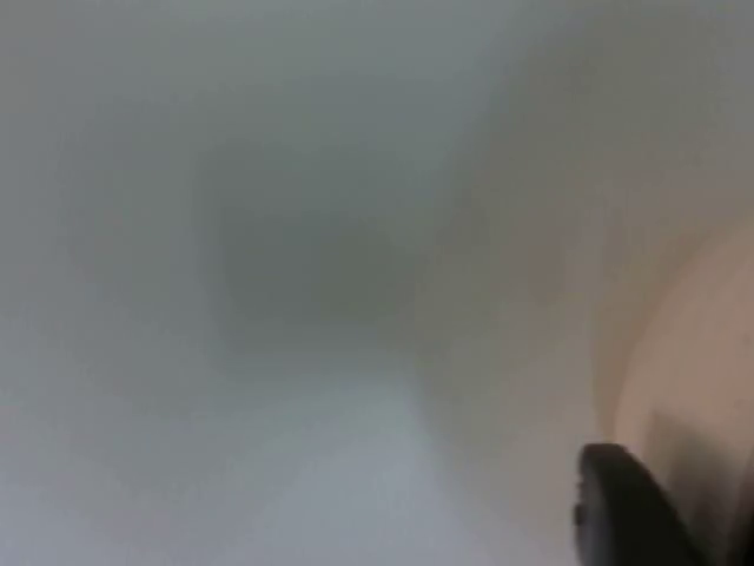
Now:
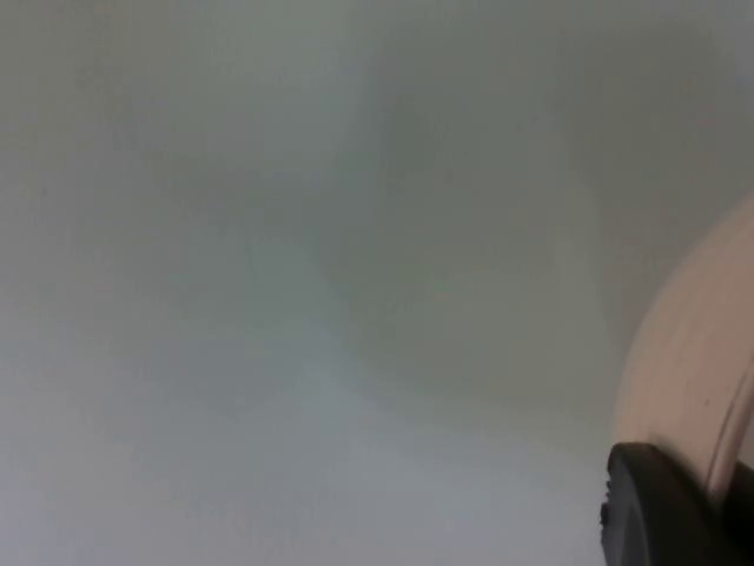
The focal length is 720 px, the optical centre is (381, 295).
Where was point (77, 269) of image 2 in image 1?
out of view
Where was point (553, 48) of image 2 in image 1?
out of view
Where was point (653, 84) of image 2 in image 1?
out of view
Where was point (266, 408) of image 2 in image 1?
out of view
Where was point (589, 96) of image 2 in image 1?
out of view
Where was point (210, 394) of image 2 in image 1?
out of view
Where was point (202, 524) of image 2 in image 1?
out of view
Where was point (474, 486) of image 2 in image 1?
out of view
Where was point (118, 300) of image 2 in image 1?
out of view
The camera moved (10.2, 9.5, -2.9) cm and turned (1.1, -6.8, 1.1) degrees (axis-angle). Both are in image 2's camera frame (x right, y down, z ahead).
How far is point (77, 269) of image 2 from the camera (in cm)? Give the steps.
Match in image 1: out of view, so can't triangulate
Estimated depth ≈ 19.2 cm
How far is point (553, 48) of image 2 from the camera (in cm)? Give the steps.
Match in image 1: out of view, so can't triangulate
Estimated depth ≈ 21.1 cm
